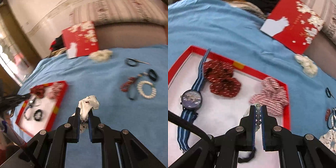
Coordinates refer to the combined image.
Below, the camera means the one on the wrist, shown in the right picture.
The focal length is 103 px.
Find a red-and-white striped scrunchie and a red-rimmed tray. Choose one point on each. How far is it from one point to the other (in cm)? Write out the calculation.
Red-and-white striped scrunchie: at (271, 95), depth ≈ 22.3 cm
Red-rimmed tray: at (286, 117), depth ≈ 21.6 cm
Offset across the image ≈ 6.2 cm
Depth offset = 22.3 − 21.6 = 0.7 cm
Distance = √(offset across the image² + depth offset²) = √(6.2² + 0.7²) = 6.2 cm
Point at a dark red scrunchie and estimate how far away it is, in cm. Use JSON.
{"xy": [222, 80], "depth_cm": 17.4}
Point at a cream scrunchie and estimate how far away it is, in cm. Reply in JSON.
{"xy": [307, 65], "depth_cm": 38.9}
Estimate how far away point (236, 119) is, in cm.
18.0
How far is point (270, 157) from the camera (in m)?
0.165
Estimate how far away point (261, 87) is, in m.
0.254
